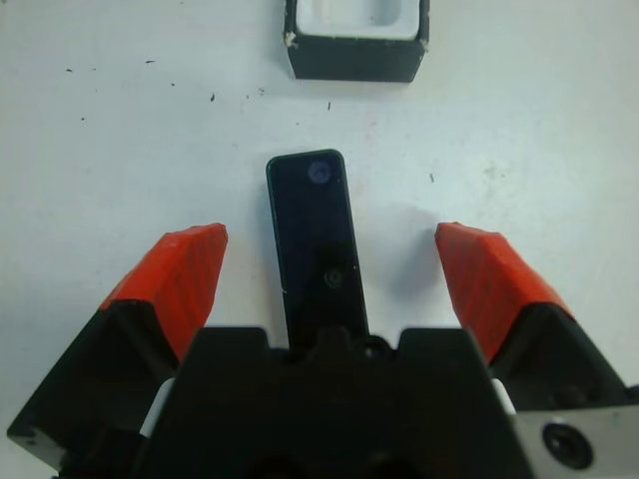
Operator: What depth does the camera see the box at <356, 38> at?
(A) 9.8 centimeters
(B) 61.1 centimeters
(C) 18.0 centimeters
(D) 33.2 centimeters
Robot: A
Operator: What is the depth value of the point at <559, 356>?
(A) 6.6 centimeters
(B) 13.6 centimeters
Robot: A
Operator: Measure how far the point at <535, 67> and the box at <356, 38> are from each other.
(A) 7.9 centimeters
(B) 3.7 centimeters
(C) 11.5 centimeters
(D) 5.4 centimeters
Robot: A
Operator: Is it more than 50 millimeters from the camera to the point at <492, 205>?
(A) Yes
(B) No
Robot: A
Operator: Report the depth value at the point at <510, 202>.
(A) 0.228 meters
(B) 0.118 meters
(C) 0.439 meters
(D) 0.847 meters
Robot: B
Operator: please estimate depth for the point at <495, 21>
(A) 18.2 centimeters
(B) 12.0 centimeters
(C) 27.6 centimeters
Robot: B
